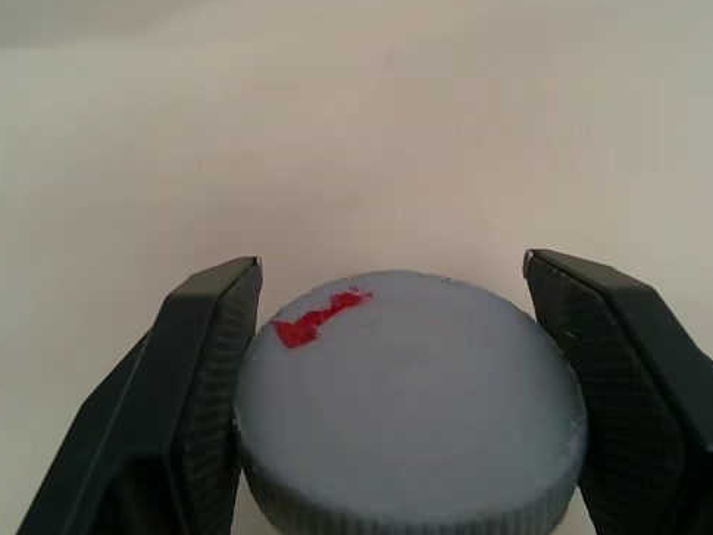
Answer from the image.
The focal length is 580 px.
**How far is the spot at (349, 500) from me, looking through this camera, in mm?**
About 64 mm.

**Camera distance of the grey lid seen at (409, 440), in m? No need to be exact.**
About 0.07 m.

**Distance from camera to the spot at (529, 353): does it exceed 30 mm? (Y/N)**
Y.

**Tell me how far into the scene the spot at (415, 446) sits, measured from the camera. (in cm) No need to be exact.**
About 7 cm.

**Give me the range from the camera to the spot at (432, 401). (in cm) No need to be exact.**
About 7 cm.

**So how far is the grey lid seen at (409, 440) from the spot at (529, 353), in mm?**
About 22 mm.

